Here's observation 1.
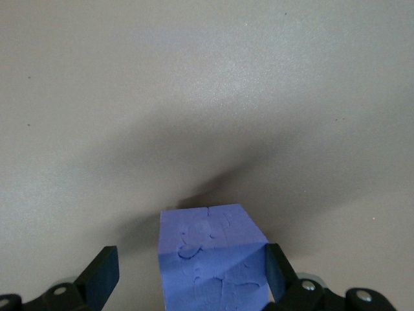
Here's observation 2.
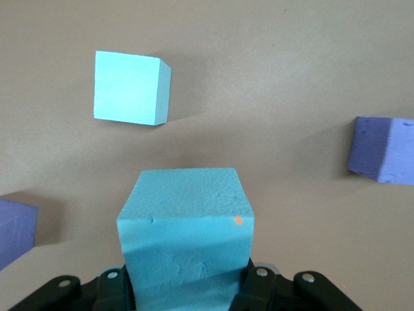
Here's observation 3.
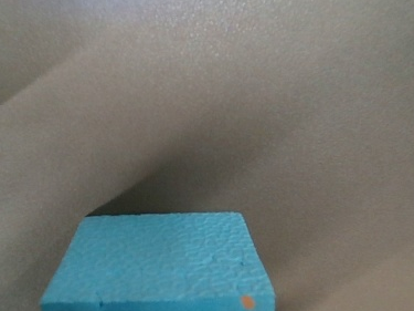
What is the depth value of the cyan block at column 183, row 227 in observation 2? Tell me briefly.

Depth: 10.6 centimetres.

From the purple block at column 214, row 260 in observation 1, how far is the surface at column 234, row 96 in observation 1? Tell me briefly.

~11.2 centimetres

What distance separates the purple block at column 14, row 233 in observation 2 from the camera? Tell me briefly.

28.9 centimetres from the camera.

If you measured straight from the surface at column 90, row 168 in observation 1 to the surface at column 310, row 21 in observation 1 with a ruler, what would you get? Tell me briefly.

Somewhere around 19.7 centimetres.

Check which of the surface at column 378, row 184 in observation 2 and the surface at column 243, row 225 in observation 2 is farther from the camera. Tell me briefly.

The surface at column 378, row 184 in observation 2.

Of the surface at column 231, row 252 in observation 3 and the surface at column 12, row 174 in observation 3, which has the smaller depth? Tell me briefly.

That would be the surface at column 231, row 252 in observation 3.

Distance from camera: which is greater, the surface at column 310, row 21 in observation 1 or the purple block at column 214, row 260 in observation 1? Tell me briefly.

the surface at column 310, row 21 in observation 1

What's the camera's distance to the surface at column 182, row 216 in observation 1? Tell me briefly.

17.5 centimetres or so.

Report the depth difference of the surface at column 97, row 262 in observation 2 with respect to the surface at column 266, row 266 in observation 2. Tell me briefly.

Depth difference is 21.0 centimetres.

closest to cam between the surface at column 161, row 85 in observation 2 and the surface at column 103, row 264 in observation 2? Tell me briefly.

the surface at column 161, row 85 in observation 2

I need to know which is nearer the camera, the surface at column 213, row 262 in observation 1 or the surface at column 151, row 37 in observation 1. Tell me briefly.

It's the surface at column 213, row 262 in observation 1.

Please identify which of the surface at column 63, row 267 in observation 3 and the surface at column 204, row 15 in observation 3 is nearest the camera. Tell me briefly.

The surface at column 63, row 267 in observation 3 is nearer the lens.

